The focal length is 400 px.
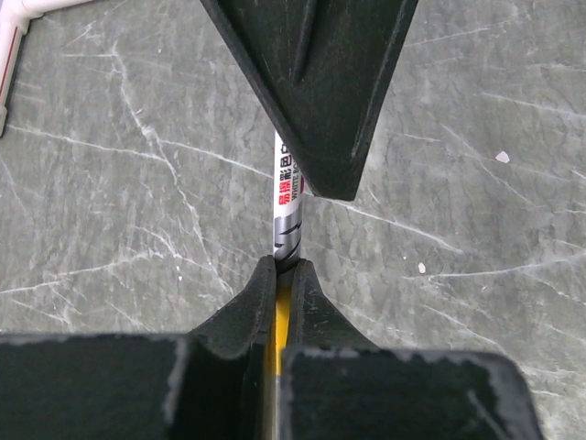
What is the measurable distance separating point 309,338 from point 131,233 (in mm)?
389

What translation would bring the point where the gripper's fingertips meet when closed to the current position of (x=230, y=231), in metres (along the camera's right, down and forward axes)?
(-0.059, -0.007, 0.230)

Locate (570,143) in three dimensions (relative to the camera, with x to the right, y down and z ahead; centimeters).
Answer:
(20.7, -5.7, 28.4)

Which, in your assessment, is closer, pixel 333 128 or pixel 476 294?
pixel 333 128

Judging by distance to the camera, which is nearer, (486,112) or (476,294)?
(476,294)

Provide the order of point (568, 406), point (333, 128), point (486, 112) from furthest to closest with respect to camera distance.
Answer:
point (486, 112), point (568, 406), point (333, 128)

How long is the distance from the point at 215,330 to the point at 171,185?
1.176 ft

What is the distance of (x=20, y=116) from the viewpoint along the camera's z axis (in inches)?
21.47

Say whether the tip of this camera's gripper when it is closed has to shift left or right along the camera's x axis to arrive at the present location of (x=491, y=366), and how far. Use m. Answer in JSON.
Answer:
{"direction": "right", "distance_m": 0.018}

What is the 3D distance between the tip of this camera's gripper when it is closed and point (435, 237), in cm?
19.4

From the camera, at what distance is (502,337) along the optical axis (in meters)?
0.274

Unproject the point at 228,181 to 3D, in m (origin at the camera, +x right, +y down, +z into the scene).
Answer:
(-0.063, -0.037, 0.393)

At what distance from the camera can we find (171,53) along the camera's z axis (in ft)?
1.522

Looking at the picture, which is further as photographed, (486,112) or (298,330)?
(486,112)

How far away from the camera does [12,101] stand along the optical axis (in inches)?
22.05

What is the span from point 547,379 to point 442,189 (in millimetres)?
152

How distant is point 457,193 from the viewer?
0.308m

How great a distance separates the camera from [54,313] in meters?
0.442

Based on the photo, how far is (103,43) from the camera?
1.692 feet

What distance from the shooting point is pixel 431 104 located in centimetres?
33.2

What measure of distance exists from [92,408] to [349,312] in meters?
0.300

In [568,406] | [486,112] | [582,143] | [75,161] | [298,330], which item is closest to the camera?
[298,330]

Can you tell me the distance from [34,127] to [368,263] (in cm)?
47.8

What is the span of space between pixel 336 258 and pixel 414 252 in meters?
0.064

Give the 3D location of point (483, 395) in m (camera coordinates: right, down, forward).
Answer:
(0.016, 0.015, 0.032)

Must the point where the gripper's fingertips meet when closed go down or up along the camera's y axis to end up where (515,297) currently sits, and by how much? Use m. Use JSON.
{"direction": "down", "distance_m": 0.037}

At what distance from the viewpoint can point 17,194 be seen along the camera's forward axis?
0.511m
